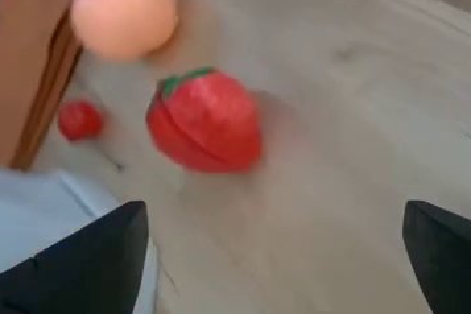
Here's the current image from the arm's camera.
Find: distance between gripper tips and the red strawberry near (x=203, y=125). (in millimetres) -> It measures 67 mm.
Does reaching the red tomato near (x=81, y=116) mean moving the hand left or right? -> Going by the photo, left.
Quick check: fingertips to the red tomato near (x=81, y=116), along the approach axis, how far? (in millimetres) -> Approx. 140 mm.
